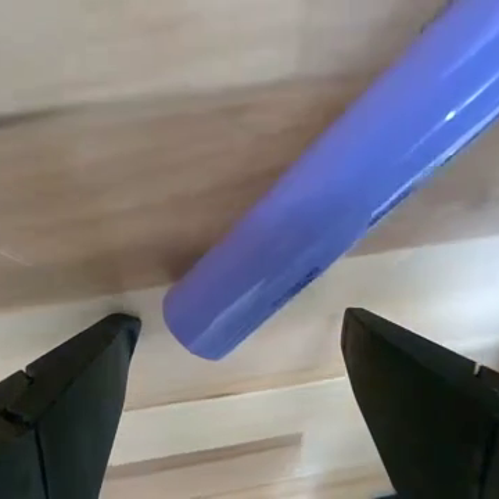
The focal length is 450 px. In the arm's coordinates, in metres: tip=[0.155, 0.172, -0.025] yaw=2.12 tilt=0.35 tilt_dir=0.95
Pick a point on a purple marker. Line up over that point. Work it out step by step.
Purple marker: pixel (377, 182)
Where the gripper would land: (242, 326)
Error right in the image ≈ 0.019 m
Error up in the image ≈ 0.043 m
Image right, in the arm's axes = (cos(yaw), sin(yaw)) = (cos(2.12), sin(2.12)) = (-0.522, 0.853)
Image up, in the arm's axes = (-sin(yaw), cos(yaw)) = (-0.853, -0.522)
Move = error right × image right + error up × image up = 0.019 × (-0.522, 0.853) + 0.043 × (-0.853, -0.522) = (-0.047, -0.006) m
Goal = tip + move = (0.155, 0.172) + (-0.047, -0.006) = (0.108, 0.166) m
Distance to move = √((-0.047)² + (-0.006)²) = 0.047 m
Lined up before moving (within 0.02 m)? 0.047 ≥ 0.02, so no
